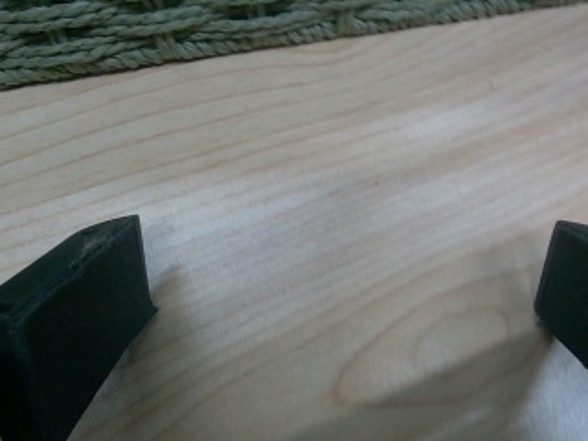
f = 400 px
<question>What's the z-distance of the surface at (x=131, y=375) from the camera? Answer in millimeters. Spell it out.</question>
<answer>Ninety-three millimetres</answer>
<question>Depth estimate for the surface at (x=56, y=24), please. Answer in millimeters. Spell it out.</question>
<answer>One hundred thirteen millimetres</answer>
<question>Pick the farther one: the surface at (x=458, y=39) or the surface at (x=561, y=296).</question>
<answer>The surface at (x=458, y=39)</answer>
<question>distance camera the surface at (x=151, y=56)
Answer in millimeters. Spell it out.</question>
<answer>One hundred twenty-seven millimetres</answer>
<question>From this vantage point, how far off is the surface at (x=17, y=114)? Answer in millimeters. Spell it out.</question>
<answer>One hundred twenty-four millimetres</answer>
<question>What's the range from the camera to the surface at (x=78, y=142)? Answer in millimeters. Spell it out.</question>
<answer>One hundred twenty millimetres</answer>
